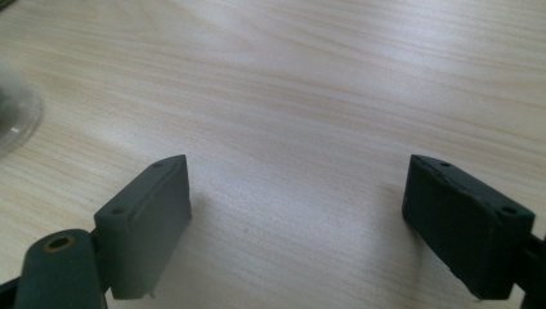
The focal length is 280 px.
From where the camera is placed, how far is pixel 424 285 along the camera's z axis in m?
0.094

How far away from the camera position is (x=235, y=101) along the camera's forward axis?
132 millimetres

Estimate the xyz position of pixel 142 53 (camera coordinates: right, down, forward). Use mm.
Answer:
(-69, -53, 148)

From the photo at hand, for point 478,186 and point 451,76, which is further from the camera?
point 451,76

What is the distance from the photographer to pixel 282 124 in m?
0.126

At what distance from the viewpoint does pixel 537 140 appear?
122 millimetres

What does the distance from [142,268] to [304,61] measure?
0.393 ft

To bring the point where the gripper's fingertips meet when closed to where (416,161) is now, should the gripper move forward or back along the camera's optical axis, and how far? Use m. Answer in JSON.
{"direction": "back", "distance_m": 0.029}

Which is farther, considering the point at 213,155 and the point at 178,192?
the point at 213,155

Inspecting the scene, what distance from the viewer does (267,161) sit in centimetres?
11.7

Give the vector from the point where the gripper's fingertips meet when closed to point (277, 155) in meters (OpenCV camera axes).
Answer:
(-0.007, -0.006, 0.006)

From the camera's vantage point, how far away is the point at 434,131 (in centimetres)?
12.4

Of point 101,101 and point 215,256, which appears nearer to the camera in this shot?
point 215,256

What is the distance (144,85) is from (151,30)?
0.137 ft

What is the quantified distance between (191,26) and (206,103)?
0.190 feet

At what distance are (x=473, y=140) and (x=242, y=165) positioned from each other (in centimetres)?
10.1

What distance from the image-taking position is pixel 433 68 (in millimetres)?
142

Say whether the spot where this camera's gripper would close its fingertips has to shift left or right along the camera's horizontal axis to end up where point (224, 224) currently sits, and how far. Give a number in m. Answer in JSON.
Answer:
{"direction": "left", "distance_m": 0.027}

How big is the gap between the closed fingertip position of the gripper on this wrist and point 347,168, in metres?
0.022

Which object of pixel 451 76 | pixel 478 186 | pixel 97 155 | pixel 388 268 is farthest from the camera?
pixel 451 76

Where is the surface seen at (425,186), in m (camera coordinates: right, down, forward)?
(0.043, 0.009, 0.079)

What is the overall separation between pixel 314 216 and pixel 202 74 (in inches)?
3.50

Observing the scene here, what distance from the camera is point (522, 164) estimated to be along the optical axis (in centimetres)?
11.6

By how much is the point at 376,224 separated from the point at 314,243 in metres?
0.024

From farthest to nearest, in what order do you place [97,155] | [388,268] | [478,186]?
1. [97,155]
2. [388,268]
3. [478,186]

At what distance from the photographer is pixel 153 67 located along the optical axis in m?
0.143

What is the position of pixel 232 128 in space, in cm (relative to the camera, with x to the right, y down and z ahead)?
(-1.8, -1.2, 12.5)
